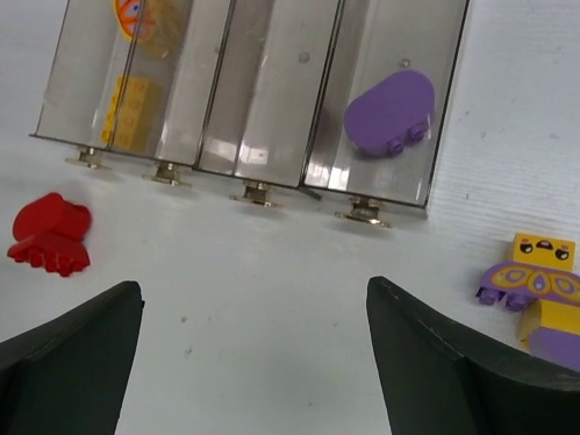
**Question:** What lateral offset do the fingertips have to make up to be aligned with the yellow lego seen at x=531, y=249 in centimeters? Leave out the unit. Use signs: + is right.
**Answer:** 16.2

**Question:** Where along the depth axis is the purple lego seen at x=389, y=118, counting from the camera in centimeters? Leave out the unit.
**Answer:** 30.6

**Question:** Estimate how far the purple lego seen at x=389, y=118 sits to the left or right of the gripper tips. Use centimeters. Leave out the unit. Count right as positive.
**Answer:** 8.6

